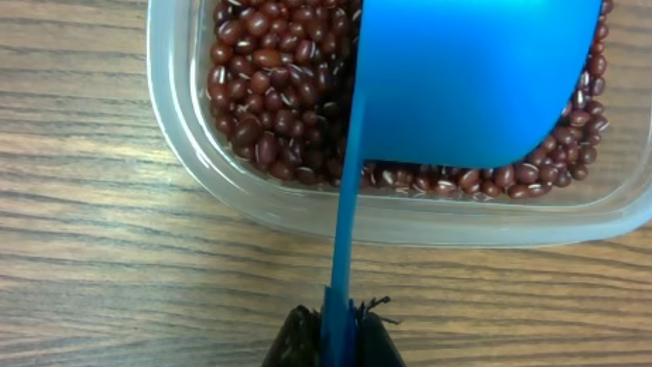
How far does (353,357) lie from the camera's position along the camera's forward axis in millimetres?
79

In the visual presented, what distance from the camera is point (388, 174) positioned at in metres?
0.143

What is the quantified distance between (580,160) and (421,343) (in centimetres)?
9.9

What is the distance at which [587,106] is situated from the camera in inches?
6.16

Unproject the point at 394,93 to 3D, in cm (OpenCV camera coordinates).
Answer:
(1.6, -2.0, 10.3)

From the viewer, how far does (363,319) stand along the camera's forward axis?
0.087 m

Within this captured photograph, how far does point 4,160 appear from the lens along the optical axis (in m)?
0.166

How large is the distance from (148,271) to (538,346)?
17.1 cm

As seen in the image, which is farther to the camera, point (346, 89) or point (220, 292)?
point (220, 292)

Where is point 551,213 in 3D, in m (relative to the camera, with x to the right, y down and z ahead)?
(0.066, 0.009, 0.132)

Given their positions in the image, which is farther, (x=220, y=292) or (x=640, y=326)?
(x=640, y=326)

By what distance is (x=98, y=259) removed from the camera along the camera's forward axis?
0.172 meters

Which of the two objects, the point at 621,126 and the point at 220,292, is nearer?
the point at 220,292

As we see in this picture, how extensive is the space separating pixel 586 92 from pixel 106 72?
17.4 centimetres

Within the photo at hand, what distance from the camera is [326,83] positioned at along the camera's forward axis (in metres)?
0.140

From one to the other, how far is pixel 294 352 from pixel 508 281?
0.510 ft

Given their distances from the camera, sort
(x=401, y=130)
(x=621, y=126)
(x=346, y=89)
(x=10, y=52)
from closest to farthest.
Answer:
(x=401, y=130)
(x=346, y=89)
(x=10, y=52)
(x=621, y=126)

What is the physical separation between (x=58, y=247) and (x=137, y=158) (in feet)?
0.137

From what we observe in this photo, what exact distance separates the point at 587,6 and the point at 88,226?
0.172 m

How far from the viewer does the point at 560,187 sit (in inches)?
6.27

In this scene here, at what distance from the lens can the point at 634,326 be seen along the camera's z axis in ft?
0.706

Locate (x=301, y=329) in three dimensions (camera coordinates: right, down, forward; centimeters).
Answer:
(-0.4, 2.6, 8.3)

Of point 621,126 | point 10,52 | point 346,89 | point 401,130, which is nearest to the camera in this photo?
point 401,130
